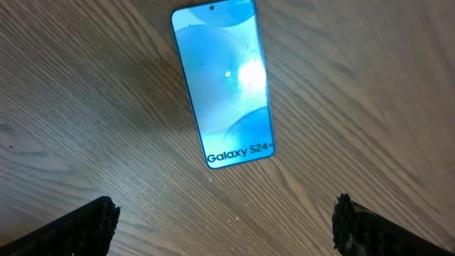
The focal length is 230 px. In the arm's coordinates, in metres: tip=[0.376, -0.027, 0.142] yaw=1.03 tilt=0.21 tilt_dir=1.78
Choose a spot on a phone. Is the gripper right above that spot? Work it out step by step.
Phone: pixel (215, 27)
Going straight down, the gripper lands at: (206, 119)
Offset right in the picture ≈ 0.009 m
Offset up in the picture ≈ 0.081 m
Picture right, in the arm's axes = (cos(yaw), sin(yaw)) = (cos(1.03), sin(1.03)) = (0.515, 0.857)
Picture up, in the arm's axes = (-sin(yaw), cos(yaw)) = (-0.857, 0.515)
Move = offset right × picture right + offset up × picture up = 0.009 × (0.515, 0.857) + 0.081 × (-0.857, 0.515) = (-0.065, 0.049) m
New position = tip + move = (0.376, -0.027) + (-0.065, 0.049) = (0.311, 0.022) m
Length of the move = √((-0.065)² + 0.049²) = 0.081 m
Lined up (within 0.02 m)? 0.081 ≥ 0.02, so no
